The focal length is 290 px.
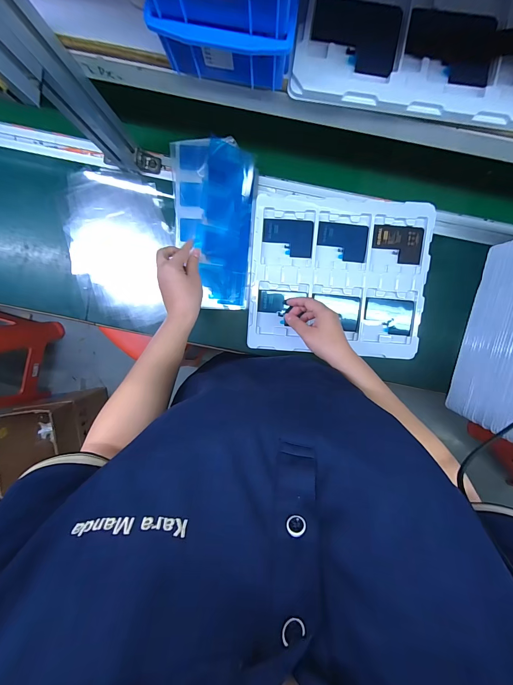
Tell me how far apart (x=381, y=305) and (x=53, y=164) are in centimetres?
66.9

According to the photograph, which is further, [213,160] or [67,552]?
[213,160]

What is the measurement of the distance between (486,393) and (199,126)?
70.1 cm

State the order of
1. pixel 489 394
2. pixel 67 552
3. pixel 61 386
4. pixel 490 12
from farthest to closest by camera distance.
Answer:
1. pixel 61 386
2. pixel 489 394
3. pixel 490 12
4. pixel 67 552

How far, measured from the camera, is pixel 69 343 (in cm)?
127.6

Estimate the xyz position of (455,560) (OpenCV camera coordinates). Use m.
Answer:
(0.120, 0.131, 0.177)

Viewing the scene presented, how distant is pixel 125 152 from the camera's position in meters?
0.495

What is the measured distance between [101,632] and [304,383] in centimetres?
24.3

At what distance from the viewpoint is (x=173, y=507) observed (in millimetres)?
181

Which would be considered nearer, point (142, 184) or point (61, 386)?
point (142, 184)

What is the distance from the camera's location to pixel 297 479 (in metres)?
0.203

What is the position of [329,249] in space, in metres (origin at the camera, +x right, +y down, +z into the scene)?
(0.135, -0.171, 0.540)

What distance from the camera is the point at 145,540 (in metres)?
0.169

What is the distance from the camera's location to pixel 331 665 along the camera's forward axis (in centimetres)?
13.0

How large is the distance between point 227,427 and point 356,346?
0.395 meters

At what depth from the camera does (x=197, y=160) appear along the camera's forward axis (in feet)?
1.680

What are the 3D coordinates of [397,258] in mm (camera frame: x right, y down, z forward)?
(260, -155, 540)

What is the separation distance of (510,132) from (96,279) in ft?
2.249

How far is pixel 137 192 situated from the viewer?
0.555m

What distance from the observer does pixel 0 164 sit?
0.560 m

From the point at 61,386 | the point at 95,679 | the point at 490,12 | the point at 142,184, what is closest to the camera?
the point at 95,679

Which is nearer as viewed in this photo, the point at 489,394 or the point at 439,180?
the point at 489,394

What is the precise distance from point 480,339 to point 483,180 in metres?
0.306
